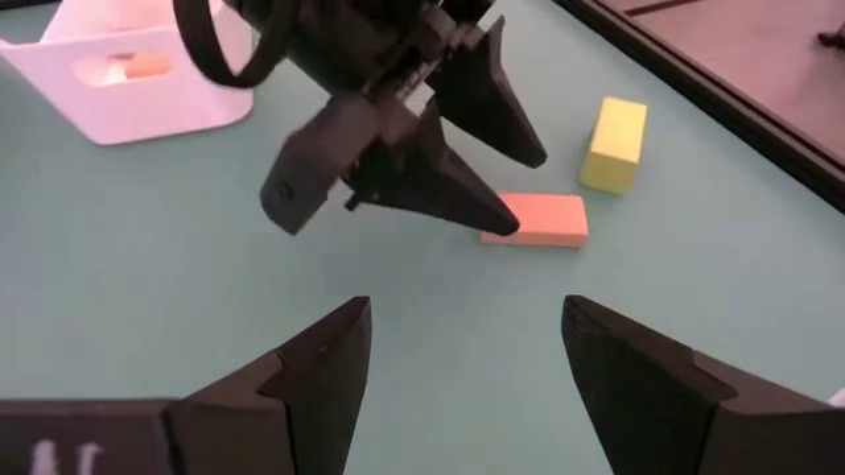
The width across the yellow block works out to 2.9 centimeters.
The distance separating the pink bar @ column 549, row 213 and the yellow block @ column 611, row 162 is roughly 5.5 centimeters.
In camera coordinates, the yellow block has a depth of 26.5 centimeters.
